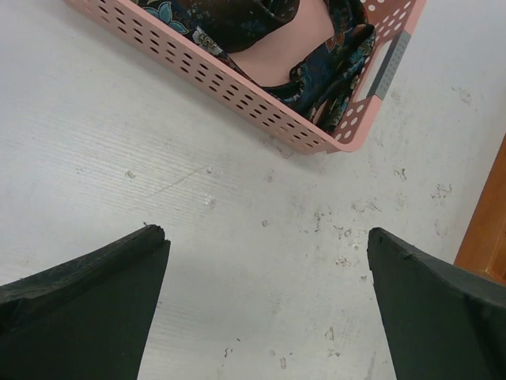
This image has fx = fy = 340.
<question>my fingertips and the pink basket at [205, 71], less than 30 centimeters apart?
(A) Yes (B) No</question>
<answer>A</answer>
